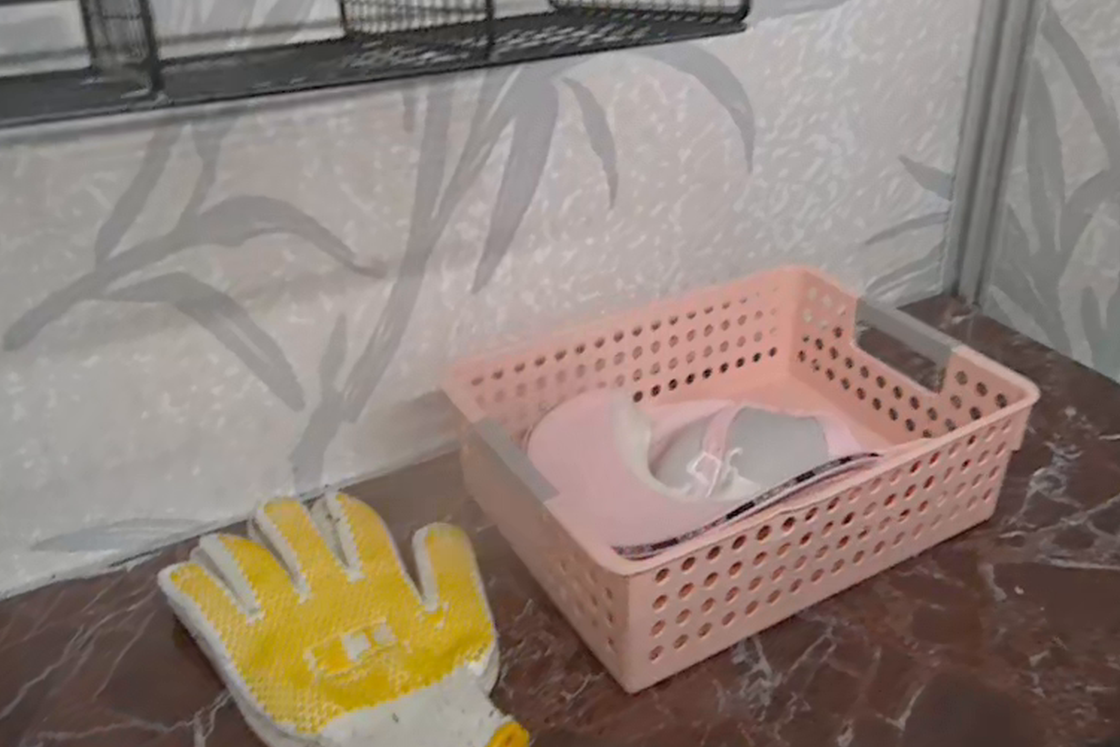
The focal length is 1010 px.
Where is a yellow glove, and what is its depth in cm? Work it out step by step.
Pixel: (357, 662)
Endpoints: (251, 724), (484, 593)
Apparent size = √((484 - 251)² + (724 - 593)²) = 267 px
Actual size ≈ 12.8 cm
Depth = focal length · actual size / apparent size = 1010 · 12.8 / 267 = 48.4 cm
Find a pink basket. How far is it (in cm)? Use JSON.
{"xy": [753, 339], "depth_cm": 73.1}
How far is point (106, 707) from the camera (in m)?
0.49
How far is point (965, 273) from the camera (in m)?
0.92
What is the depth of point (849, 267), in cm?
87.1
